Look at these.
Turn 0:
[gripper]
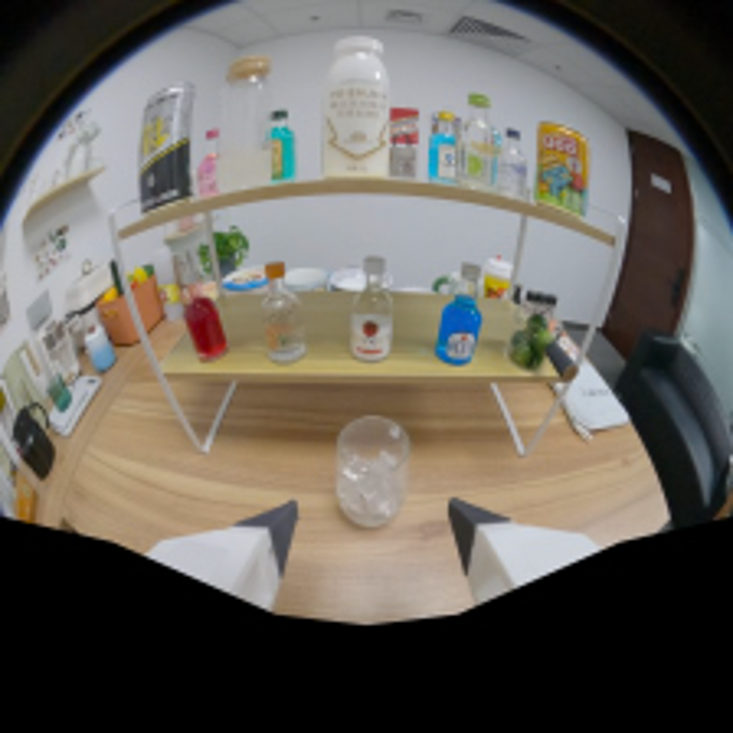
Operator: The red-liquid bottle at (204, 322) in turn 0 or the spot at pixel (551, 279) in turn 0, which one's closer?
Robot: The red-liquid bottle at (204, 322) in turn 0
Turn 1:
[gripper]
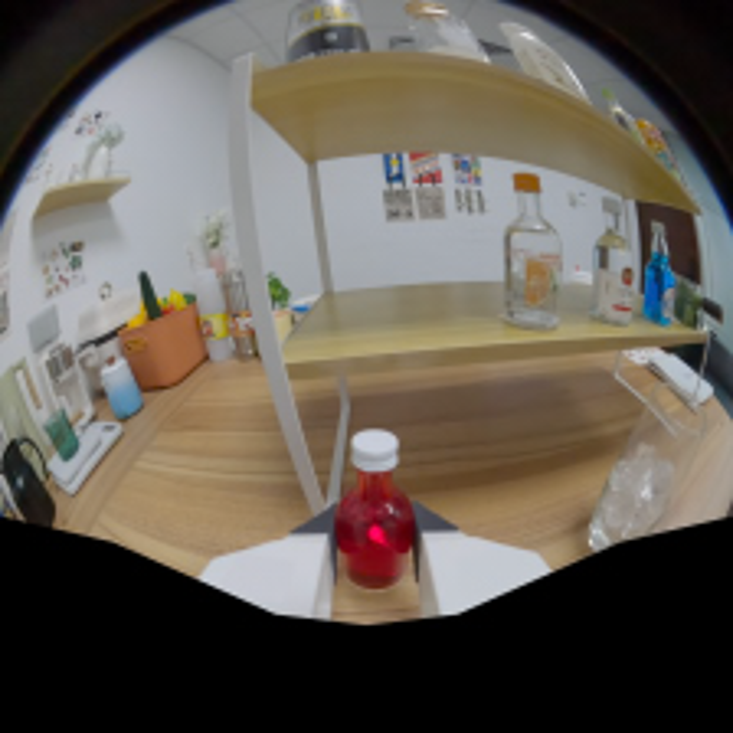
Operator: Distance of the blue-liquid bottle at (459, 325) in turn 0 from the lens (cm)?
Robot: 25.2 cm
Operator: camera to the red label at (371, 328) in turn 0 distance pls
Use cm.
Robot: 25.3 cm
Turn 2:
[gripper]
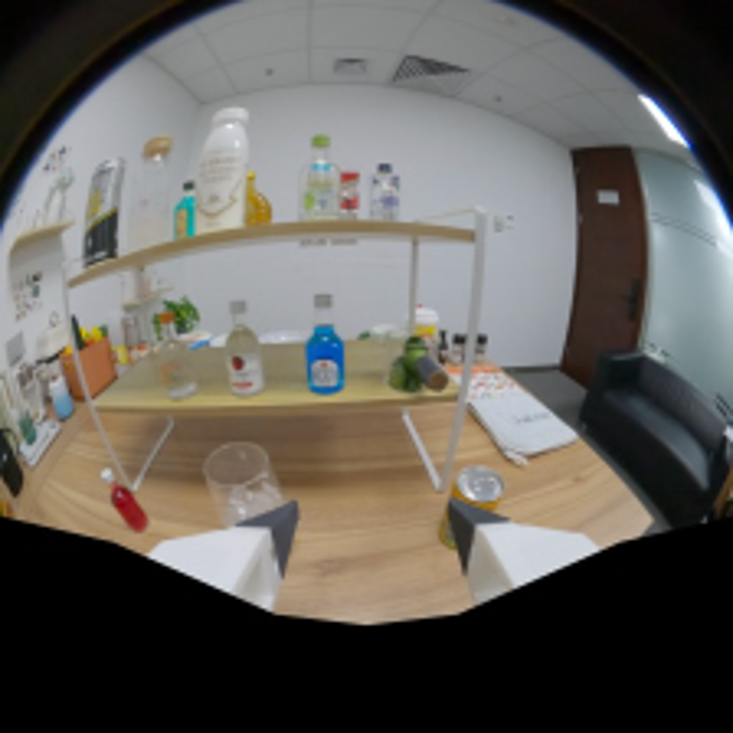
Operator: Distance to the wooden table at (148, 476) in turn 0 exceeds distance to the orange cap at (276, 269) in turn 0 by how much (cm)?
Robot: 8.5 cm
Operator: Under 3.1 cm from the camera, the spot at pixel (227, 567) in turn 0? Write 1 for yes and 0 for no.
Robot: 0
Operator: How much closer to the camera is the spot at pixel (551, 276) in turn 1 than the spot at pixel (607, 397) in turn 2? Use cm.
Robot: 120.5 cm
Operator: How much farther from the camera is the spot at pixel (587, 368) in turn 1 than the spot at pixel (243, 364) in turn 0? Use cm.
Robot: 13.0 cm
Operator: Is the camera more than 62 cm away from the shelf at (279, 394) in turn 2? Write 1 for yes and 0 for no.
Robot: 0
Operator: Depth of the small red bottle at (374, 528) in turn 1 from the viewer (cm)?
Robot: 10.1 cm
